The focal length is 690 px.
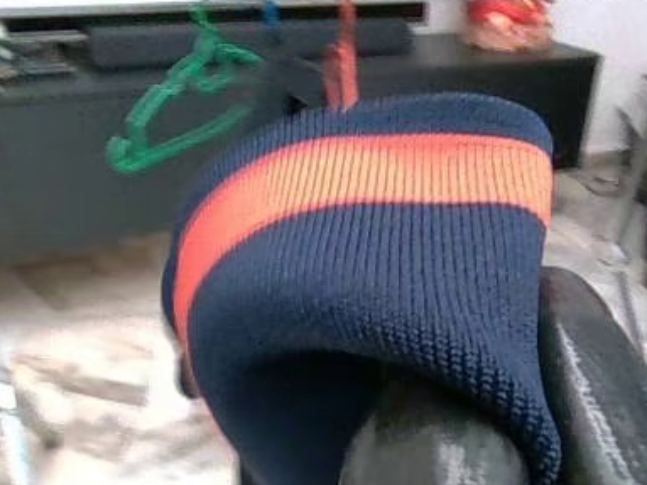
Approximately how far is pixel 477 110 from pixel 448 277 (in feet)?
0.10

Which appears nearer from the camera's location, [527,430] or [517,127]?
[527,430]

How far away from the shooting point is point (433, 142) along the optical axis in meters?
0.08

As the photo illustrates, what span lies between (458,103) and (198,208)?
0.114ft

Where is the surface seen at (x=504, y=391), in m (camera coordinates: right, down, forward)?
(0.015, 0.013, 0.056)

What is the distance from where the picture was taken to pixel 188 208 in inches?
3.50

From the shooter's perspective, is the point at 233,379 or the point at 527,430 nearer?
the point at 527,430

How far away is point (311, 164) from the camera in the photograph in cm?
7.8

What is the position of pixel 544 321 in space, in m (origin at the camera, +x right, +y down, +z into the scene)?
(0.024, 0.009, 0.073)

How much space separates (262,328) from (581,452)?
1.29 inches

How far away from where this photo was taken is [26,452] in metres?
0.97

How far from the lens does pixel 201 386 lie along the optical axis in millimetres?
81

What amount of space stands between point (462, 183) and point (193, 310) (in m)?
0.03

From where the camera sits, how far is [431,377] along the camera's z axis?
0.196ft

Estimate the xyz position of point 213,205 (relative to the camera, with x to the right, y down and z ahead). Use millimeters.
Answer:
(-13, -4, 83)

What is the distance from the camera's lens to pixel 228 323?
73 mm

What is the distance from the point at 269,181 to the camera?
0.08 meters

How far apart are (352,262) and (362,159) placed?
1.6 cm

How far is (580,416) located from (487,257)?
0.02 meters

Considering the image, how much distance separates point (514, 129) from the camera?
84mm
